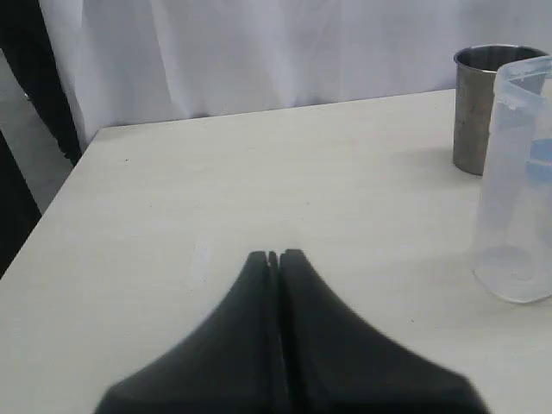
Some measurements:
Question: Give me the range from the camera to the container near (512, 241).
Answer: 31 cm.

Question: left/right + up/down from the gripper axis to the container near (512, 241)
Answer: Right: 17 cm / down: 7 cm.

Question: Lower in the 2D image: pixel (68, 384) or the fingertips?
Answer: Pixel (68, 384).

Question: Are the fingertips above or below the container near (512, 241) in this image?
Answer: Below.

